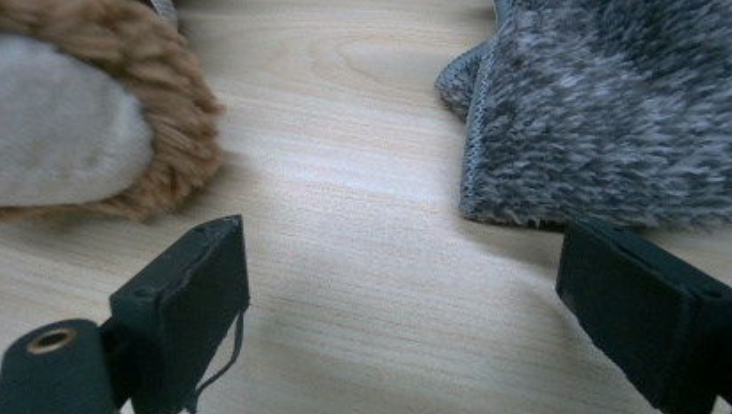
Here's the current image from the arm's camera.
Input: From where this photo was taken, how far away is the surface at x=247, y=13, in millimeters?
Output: 183
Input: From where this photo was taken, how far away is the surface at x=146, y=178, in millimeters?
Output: 110
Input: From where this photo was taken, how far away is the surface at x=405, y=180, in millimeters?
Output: 128
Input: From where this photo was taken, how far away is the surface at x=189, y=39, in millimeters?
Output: 176
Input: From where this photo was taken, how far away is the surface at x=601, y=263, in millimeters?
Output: 73
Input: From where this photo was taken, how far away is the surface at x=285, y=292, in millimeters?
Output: 111
